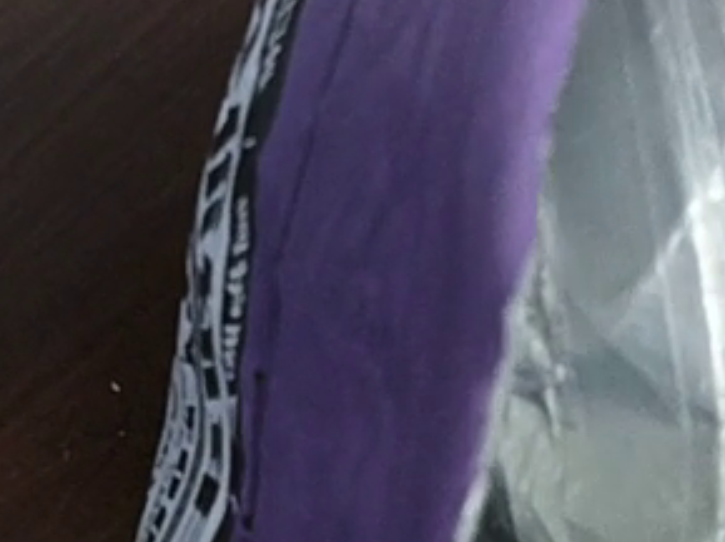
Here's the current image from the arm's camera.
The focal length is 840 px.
Roughly how far is point column 23, row 274 from point column 63, row 184 in the actual scene? A rough figure will do. Say it as you would aloud.
Five centimetres.
How far into the scene is point column 109, row 96, counting from the camera? A rough figure will do. Say it as you would aloud.
Forty centimetres.
For this image, is point column 36, row 498 less than 15 centimetres away from the camera? (Y/N)
N.
Estimate the true distance between point column 53, row 146 and point column 36, row 498. A rough figure will do. Say it as you would aloud.
Seventeen centimetres.
Report the depth value at point column 38, row 156. A rough figure will do. Say it as you would aloud.
Thirty-nine centimetres.
how far away is point column 63, row 184 from the camera in this shot
A rough figure will do. Say it as you would aloud.
Thirty-nine centimetres.
Depth reading at point column 96, row 244? A rough figure will do. Say it as you would aloud.
Thirty-eight centimetres.
